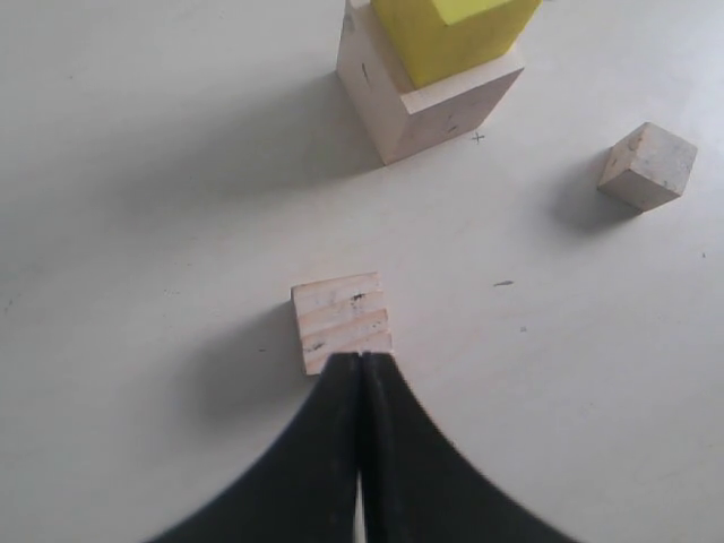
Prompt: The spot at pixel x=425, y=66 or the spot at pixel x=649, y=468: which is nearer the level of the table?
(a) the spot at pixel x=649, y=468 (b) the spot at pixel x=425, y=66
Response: (a)

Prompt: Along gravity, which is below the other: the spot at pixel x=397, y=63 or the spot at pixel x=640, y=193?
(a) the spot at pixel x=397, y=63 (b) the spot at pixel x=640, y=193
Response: (b)

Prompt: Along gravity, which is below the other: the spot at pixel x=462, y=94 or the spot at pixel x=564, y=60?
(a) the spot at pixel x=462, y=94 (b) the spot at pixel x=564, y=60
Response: (b)

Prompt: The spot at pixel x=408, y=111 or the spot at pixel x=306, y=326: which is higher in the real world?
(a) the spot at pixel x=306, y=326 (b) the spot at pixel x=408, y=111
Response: (b)

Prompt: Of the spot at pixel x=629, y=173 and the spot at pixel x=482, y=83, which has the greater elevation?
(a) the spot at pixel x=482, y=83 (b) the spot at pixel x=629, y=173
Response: (a)

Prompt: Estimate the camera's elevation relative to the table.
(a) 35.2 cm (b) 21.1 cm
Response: (a)

